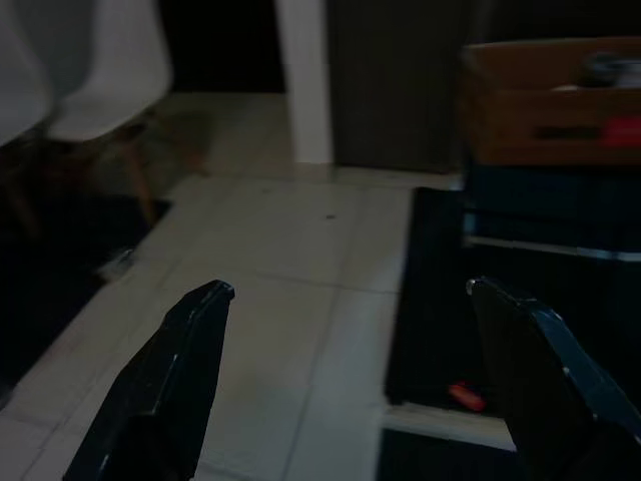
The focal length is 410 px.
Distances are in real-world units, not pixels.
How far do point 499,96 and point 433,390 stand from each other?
0.63 meters

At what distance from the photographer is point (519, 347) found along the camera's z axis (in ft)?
0.27

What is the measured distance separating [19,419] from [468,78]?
1.31 m

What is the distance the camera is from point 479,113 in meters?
0.91

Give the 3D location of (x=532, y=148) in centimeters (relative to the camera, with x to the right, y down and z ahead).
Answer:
(43.5, -19.0, 85.0)

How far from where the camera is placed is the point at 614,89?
0.77m

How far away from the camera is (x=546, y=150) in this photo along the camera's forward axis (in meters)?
0.85

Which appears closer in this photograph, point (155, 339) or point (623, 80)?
point (155, 339)

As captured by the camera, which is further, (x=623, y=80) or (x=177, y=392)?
(x=623, y=80)

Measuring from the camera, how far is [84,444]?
2.45 inches

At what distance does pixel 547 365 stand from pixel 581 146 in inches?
36.85

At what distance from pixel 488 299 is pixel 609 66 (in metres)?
1.02

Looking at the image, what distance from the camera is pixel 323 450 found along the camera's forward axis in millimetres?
839

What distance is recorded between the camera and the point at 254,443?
0.86 meters

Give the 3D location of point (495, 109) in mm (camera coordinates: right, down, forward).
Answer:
(345, -262, 820)

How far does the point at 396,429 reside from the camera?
0.85m

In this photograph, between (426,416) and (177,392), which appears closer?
(177,392)

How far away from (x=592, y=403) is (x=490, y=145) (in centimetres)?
87.9

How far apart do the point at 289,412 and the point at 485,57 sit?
953mm

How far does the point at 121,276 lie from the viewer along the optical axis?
1.32m

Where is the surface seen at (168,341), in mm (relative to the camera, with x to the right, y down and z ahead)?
(-29, 19, 76)
